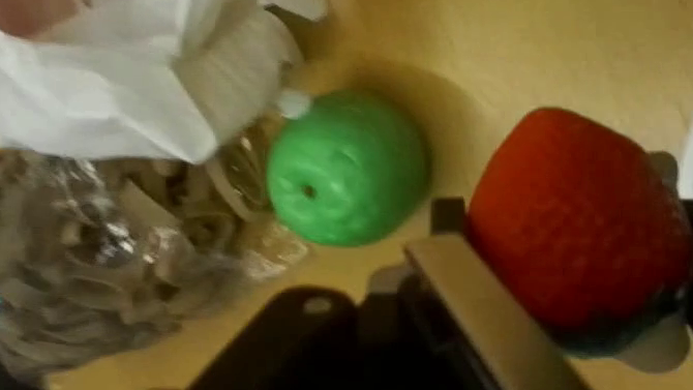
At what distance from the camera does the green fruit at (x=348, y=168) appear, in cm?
35.6 centimeters.
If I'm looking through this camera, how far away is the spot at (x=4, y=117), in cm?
40.1 centimeters.
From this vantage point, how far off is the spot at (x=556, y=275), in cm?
12.4 centimeters.
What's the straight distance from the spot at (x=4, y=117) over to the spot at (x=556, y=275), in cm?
34.8 centimeters.
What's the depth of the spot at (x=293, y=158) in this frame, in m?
0.365 meters.
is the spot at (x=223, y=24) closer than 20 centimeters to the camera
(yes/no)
No.
